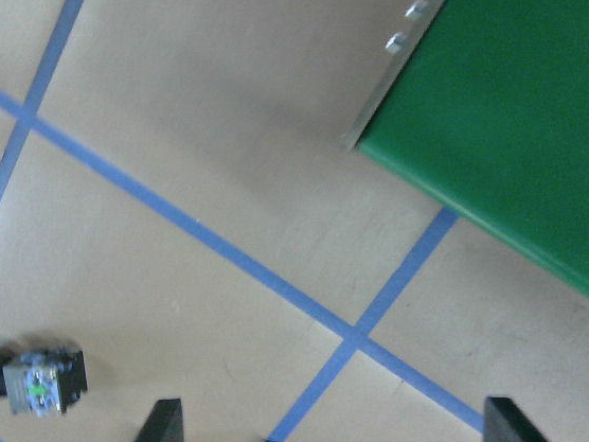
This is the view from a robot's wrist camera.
> Distance of the spot at pixel <444, 192> from the lens?
Estimated at 19.2 cm.
> Distance of the spot at pixel <216, 440> from the lens?
Estimated at 32.7 cm.
> Distance of the spot at pixel <86, 228> from the lens?
Estimated at 30.9 cm.
> Distance of the spot at pixel <175, 101> from the lens?
Estimated at 27.9 cm.
